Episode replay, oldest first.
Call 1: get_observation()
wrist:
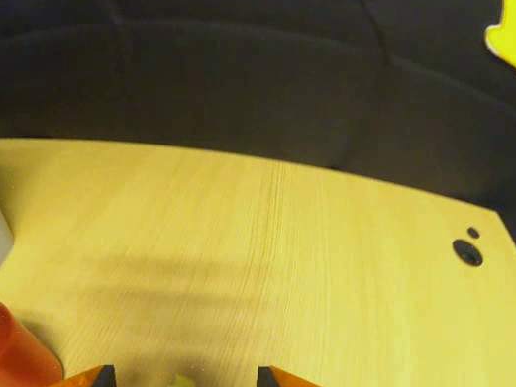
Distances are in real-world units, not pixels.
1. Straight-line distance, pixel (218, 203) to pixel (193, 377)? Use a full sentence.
The estimated distance from pixel (193, 377) to pixel (218, 203) is 27.7 cm.
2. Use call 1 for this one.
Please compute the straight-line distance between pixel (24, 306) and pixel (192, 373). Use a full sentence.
A string stretched from pixel (24, 306) to pixel (192, 373) would measure 20.5 cm.
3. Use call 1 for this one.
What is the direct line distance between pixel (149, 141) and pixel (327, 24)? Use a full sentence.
Measured in 3D, the distance from pixel (149, 141) to pixel (327, 24) is 39.5 cm.
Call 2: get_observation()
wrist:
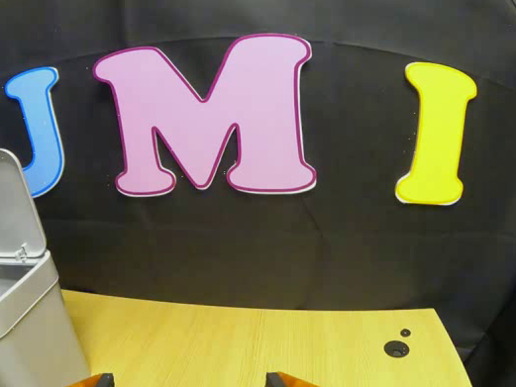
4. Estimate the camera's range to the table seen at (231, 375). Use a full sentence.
Relative to the camera, the table seen at (231, 375) sits at a depth of 50.8 cm.
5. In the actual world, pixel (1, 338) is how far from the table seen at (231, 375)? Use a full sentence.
The 3D distance between pixel (1, 338) and the table seen at (231, 375) comes to 42.2 cm.
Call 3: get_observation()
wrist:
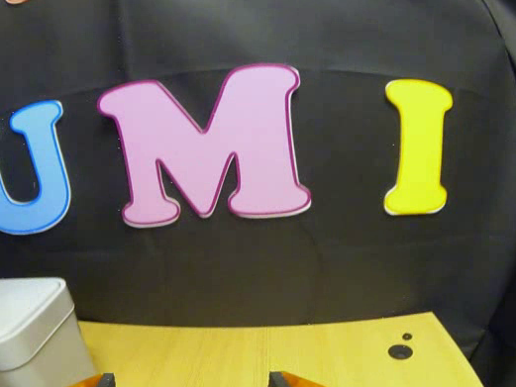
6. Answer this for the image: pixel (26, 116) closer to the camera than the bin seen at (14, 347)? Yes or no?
No.
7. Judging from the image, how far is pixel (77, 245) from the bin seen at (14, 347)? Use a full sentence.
The direct distance between pixel (77, 245) and the bin seen at (14, 347) works out to 42.5 cm.
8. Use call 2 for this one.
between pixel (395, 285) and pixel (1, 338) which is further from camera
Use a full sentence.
Looking at pixel (395, 285) and pixel (1, 338), the one further back is pixel (395, 285).
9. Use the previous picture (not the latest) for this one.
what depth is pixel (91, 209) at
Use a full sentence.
The z-distance from the camera to pixel (91, 209) is 63.8 cm.
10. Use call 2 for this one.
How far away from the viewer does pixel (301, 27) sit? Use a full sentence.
Measured from the camera, pixel (301, 27) is 51.3 cm away.
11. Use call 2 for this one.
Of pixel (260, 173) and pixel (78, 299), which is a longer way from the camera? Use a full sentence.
Of pixel (260, 173) and pixel (78, 299), the one with the larger depth is pixel (78, 299).
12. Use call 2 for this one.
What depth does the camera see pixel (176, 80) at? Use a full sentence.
The camera's distance to pixel (176, 80) comes out to 54.0 cm.
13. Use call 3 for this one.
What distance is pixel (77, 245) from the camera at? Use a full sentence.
The camera depth at pixel (77, 245) is 65.8 cm.
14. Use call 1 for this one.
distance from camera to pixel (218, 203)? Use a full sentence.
As far as I can tell, pixel (218, 203) is 45.6 cm from the camera.
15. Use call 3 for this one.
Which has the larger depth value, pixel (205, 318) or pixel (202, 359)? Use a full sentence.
Of pixel (205, 318) and pixel (202, 359), the more distant from the viewpoint is pixel (205, 318).
